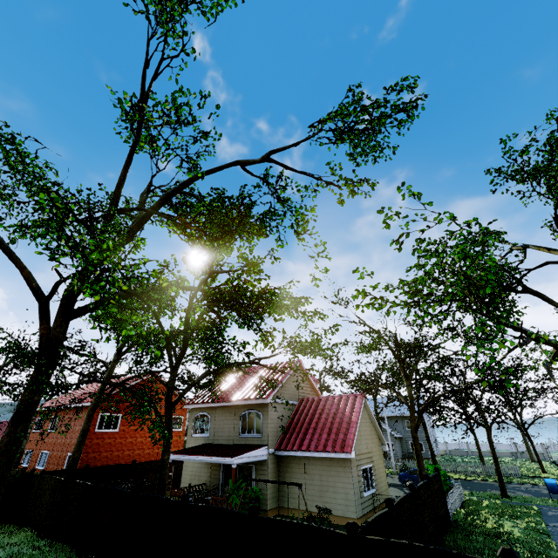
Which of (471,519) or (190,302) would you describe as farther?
(471,519)

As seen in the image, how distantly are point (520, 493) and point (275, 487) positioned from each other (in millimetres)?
20934

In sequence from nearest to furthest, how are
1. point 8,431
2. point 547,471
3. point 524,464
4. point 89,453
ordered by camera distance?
point 8,431 < point 89,453 < point 547,471 < point 524,464

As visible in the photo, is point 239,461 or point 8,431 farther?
point 239,461

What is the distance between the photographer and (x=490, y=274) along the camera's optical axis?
16.8 ft

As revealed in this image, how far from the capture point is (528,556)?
10.9 meters

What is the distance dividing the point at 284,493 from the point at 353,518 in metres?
4.39

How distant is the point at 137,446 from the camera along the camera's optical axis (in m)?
26.3

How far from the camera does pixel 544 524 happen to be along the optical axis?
1492cm

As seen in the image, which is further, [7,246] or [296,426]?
[296,426]

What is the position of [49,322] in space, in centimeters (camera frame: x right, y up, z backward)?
(-1054, -198, -1280)

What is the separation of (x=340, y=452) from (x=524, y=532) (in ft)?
30.2

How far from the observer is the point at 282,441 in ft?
60.6

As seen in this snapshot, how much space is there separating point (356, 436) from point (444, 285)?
14031 millimetres

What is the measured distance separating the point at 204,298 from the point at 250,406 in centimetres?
910

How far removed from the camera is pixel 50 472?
17188mm

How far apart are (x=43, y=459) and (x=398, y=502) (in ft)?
108

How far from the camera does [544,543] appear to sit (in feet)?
40.2

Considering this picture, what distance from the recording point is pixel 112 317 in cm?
931

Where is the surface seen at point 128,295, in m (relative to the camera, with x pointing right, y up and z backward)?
(-8.25, -0.89, -15.31)

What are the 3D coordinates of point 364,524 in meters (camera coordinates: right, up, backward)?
(2.18, -6.23, -7.09)

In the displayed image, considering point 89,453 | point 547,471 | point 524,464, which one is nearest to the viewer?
point 89,453

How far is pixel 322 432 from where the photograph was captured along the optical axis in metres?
17.8
